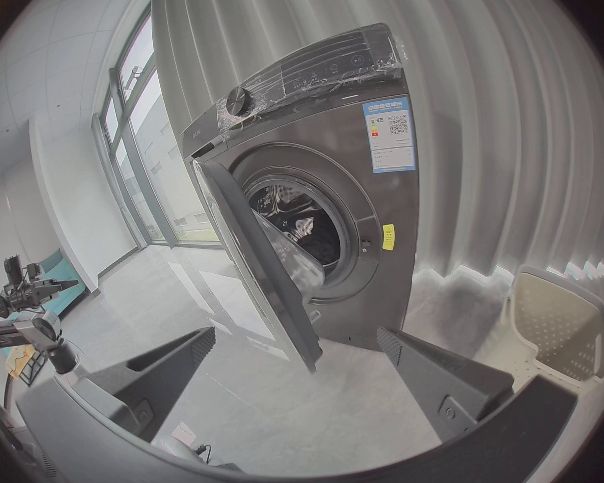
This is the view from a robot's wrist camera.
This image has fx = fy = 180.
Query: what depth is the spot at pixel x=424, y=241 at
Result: about 70.3 centimeters
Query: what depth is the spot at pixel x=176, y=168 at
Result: about 146.9 centimeters
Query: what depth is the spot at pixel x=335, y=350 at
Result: about 59.3 centimeters
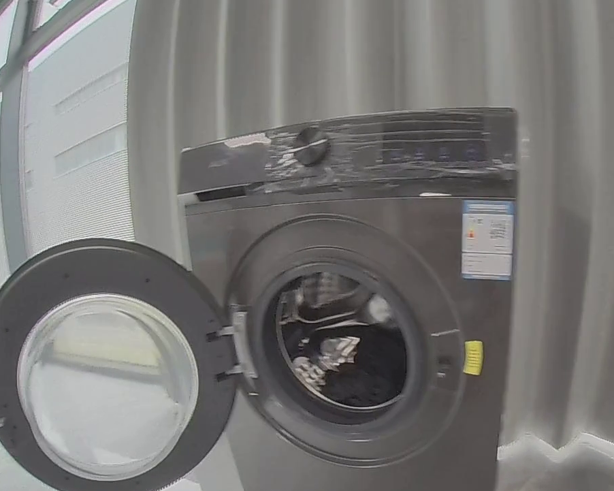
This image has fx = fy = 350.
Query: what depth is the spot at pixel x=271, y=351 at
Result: about 66.6 centimeters
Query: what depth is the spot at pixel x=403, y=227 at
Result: about 49.5 centimeters
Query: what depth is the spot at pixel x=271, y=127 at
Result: about 106.4 centimeters
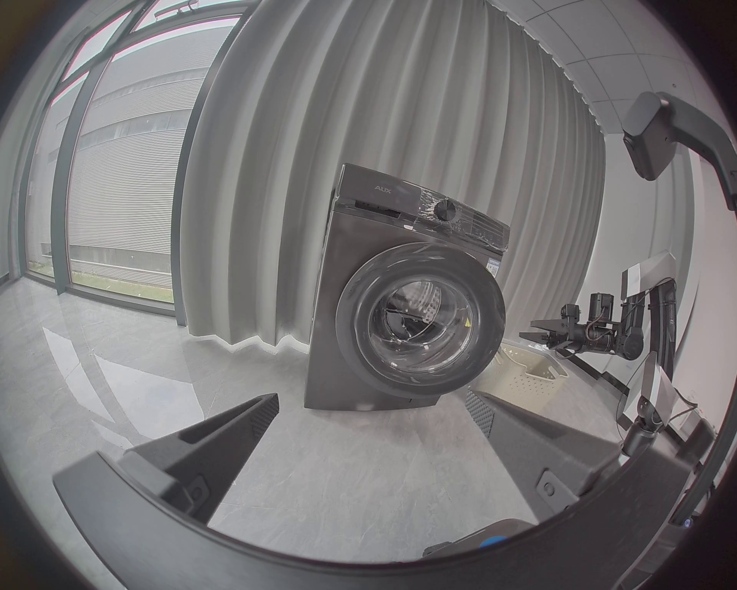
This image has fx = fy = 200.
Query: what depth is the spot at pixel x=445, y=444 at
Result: about 65.6 centimeters
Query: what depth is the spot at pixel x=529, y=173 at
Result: about 96.1 centimeters
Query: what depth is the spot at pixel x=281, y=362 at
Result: about 91.7 centimeters
